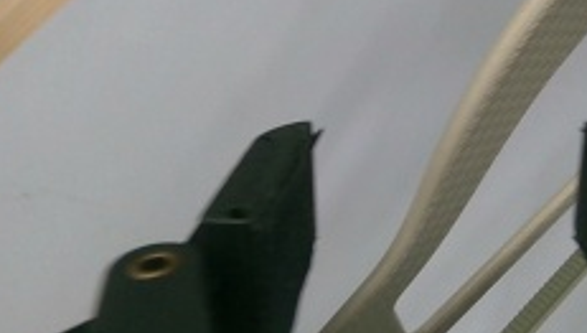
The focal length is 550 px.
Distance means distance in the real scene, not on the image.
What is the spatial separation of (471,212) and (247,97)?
0.143 meters

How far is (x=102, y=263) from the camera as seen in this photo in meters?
0.286

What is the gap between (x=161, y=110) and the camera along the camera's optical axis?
1.087ft

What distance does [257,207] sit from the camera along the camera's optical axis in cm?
7.8

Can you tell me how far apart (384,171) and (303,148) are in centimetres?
18.1

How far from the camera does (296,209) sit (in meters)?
0.088

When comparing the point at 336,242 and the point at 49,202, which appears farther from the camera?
the point at 49,202

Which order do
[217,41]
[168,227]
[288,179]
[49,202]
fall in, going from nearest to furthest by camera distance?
[288,179] → [168,227] → [49,202] → [217,41]

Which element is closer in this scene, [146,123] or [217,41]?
[146,123]

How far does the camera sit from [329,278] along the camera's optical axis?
0.249 meters

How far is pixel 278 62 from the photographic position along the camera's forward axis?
32.8 centimetres

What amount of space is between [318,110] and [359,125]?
26 mm

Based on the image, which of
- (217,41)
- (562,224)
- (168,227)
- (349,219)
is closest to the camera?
(562,224)

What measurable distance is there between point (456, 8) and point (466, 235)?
14.7cm

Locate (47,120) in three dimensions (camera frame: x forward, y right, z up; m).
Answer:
(0.351, -0.143, 0.028)

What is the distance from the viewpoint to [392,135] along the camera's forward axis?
0.916 feet

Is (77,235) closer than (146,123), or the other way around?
(77,235)

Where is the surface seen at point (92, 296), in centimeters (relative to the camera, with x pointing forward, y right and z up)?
(27.9, -9.1, -6.0)

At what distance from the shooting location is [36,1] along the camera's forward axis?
0.457 meters

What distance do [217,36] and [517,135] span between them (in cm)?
19.5

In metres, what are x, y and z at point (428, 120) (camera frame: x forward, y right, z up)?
(0.278, 0.070, 0.024)

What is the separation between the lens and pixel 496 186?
24.8 centimetres

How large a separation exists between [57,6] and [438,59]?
0.305 metres
